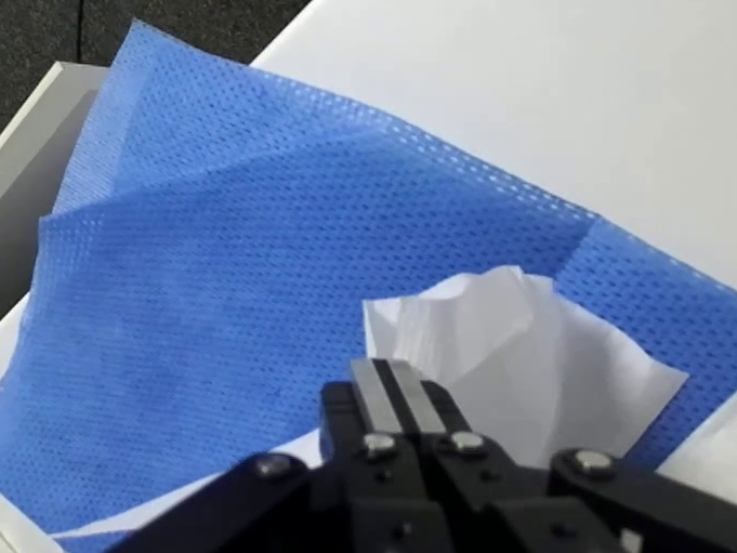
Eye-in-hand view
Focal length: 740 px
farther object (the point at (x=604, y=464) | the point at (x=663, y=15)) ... The point at (x=663, y=15).
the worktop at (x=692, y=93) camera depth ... 9 inches.
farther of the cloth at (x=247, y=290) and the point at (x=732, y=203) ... The cloth at (x=247, y=290).
